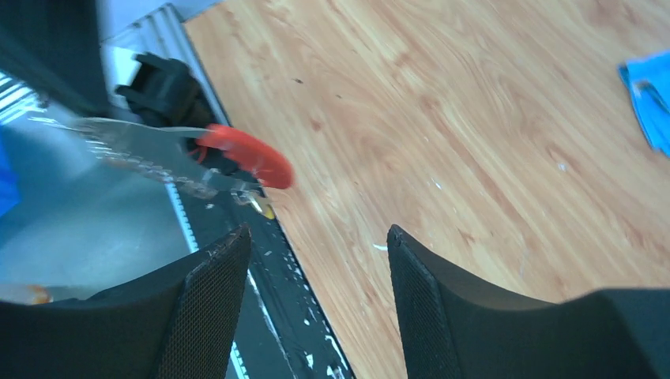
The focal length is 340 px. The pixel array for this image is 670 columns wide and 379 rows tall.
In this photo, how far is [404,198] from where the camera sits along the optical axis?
0.45 meters

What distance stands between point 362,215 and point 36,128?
637 millimetres

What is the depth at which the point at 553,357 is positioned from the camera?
42 millimetres

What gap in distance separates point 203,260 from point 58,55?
11.6 cm

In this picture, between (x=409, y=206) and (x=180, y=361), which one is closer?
(x=180, y=361)

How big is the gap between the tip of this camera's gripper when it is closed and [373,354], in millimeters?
316

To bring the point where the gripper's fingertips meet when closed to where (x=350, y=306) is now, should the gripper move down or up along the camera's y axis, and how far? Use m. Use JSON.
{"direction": "down", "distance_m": 0.130}

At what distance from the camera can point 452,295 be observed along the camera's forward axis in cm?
7.2

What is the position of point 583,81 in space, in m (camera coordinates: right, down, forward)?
(0.340, -0.143, 0.455)

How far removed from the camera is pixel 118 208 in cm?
53.8

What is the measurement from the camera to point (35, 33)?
0.14 metres

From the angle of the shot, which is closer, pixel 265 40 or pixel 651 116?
pixel 651 116

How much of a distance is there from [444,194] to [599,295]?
428 mm

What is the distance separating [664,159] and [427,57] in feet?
1.06

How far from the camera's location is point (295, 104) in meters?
0.54

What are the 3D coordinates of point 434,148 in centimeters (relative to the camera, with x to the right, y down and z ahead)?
(14.2, -5.4, 46.8)

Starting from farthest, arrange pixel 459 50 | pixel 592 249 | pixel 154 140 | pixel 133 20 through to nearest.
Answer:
1. pixel 133 20
2. pixel 459 50
3. pixel 592 249
4. pixel 154 140

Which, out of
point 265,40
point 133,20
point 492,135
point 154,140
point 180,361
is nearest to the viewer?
point 180,361

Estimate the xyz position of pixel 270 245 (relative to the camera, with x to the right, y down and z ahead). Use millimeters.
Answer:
(-85, 80, 471)

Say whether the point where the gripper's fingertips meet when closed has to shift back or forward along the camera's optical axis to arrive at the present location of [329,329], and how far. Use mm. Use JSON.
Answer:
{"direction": "forward", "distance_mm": 274}

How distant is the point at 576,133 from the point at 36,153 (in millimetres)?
870

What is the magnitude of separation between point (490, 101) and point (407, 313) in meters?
0.45

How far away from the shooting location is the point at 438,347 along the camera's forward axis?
74mm

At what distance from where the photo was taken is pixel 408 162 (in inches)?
18.45

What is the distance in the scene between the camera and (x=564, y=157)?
429 mm

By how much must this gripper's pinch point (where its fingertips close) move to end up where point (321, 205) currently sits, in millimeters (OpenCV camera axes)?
(-8, 6, 326)

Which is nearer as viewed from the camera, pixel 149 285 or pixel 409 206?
pixel 149 285
